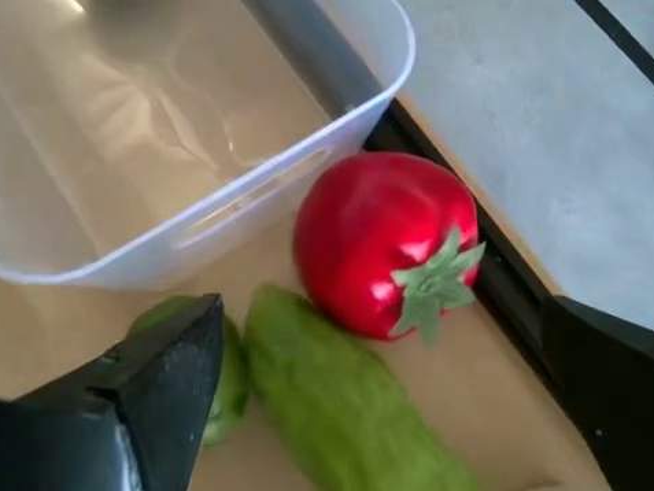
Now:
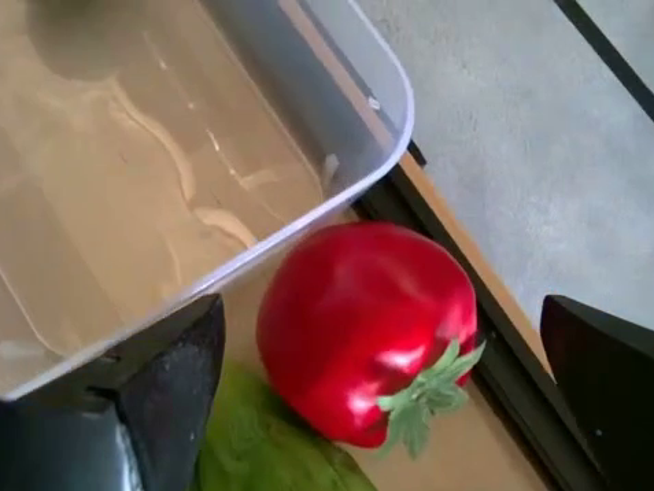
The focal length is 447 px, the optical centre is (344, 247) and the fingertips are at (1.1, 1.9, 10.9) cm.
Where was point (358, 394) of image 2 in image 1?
[377, 279]
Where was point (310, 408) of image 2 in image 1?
[338, 297]
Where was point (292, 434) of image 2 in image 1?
[324, 328]
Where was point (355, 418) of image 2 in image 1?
[376, 302]
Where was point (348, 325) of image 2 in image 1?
[367, 222]
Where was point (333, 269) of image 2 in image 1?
[354, 183]
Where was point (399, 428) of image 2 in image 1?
[413, 314]
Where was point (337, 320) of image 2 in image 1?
[359, 218]
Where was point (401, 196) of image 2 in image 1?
[413, 143]
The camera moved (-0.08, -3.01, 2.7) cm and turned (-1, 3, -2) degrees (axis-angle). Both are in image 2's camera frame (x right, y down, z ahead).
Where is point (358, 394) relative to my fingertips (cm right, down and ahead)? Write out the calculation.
In image 1: (377, 279)
Lens distortion: small
Without the rotation = (377, 279) rotated by (1, -3, 2) degrees = (353, 272)
Parallax in y = 272 - 394 = -122 px
Pixels from centre = 272 - 247 = 25 px
Depth = (focal length × move down - pixels from centre × move ahead) / parallax = (447 × (-3.01) - 25 × 2.7) / (-122) = (-1345.47 - 67.5) / (-122) = -1412.97 / (-122) = 11.6 cm
Right of the camera = (x - centre x) × depth / focal length = (358 - 344) × 11.6 / 447 = 0.4 cm
Down from the camera = (y - centre y) × depth / focal length = (394 - 247) × 11.6 / 447 = 3.8 cm
From the fingertips = (right, down, depth) - fingertips = (0.4, 3.8, 11.6) - (1.1, 1.9, 10.9) = (-0.7, 1.9, 0.7) cm
Between the fingers? no
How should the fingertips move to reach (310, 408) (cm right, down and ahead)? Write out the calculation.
In image 1: (338, 297)
Lens distortion: small
Without the rotation = (338, 297) rotated by (1, -3, 2) degrees = (313, 289)
Parallax in y = 289 - 408 = -119 px
Pixels from centre = 289 - 247 = 42 px
Depth = (focal length × move down - pixels from centre × move ahead) / parallax = (447 × (-3.01) - 42 × 2.7) / (-119) = (-1345.47 - 113.4) / (-119) = -1458.87 / (-119) = 12.3 cm
Right of the camera = (x - centre x) × depth / focal length = (310 - 344) × 12.3 / 447 = -0.9 cm
Down from the camera = (y - centre y) × depth / focal length = (408 - 247) × 12.3 / 447 = 4.4 cm
From the fingertips = (right, down, depth) - fingertips = (-0.9, 4.4, 12.3) - (1.1, 1.9, 10.9) = (-2.0, 2.5, 1.4) cm
Between the fingers? no
